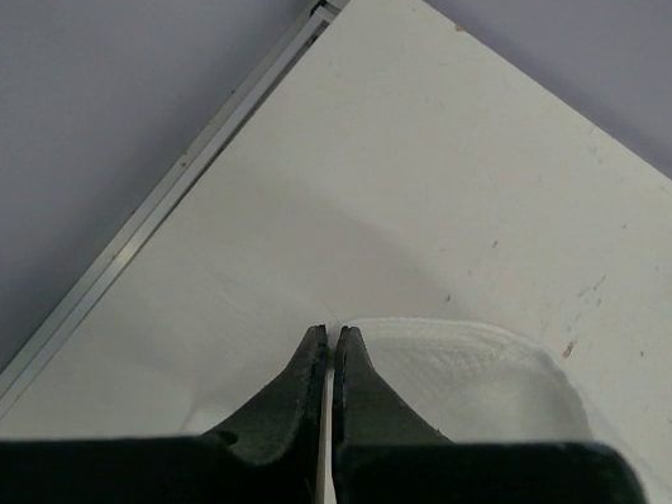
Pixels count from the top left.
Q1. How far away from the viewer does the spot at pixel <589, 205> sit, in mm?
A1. 416mm.

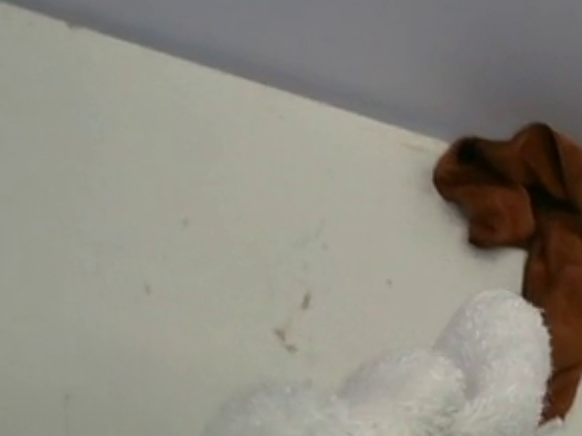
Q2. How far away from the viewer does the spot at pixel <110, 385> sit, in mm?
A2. 495mm.

